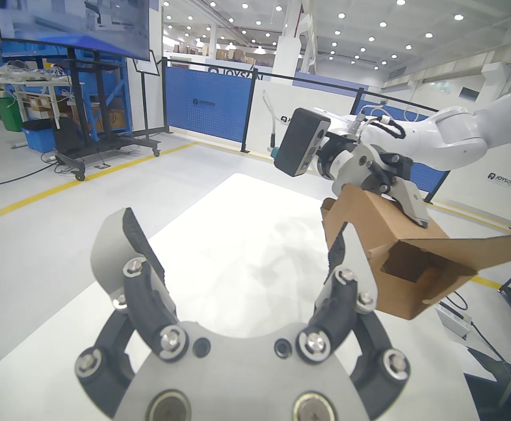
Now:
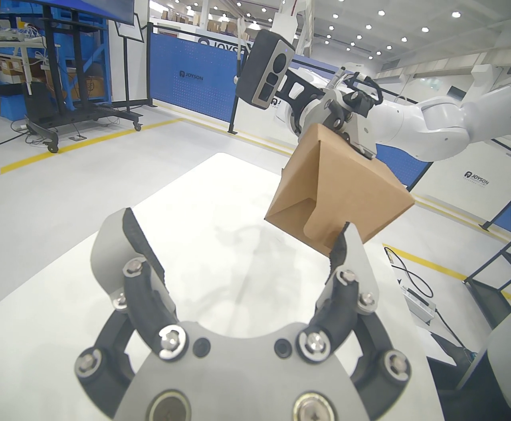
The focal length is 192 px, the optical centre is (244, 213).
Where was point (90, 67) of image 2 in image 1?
[112, 101]
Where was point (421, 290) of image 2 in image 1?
[455, 302]
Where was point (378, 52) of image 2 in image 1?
[384, 62]
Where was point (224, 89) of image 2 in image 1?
[235, 112]
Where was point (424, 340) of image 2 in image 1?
[461, 356]
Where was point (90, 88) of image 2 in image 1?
[113, 120]
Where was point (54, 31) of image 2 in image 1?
[78, 71]
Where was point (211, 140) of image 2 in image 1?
[225, 160]
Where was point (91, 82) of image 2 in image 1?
[113, 114]
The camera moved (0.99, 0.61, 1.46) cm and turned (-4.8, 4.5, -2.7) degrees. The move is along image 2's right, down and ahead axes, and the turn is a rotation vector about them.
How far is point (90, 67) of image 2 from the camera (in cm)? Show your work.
Match in image 1: (112, 101)
Lens distortion: too large to triangulate
Depth ~ 213.6 cm
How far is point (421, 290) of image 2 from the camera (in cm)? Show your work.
Match in image 1: (455, 302)
Lens distortion: too large to triangulate
Depth ~ 132.3 cm
